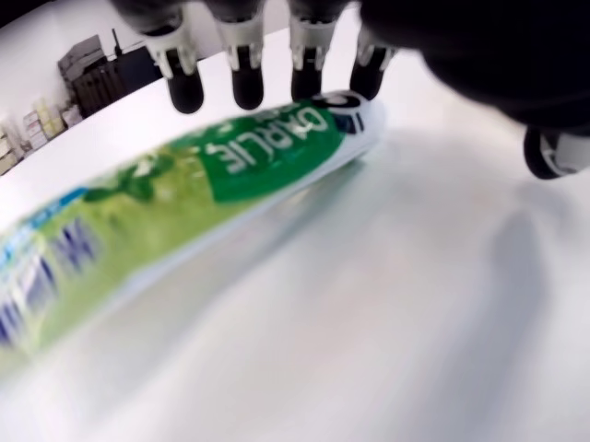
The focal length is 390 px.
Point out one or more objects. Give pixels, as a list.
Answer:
- green Darlie toothpaste tube [184,193]

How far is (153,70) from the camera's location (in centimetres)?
377.4
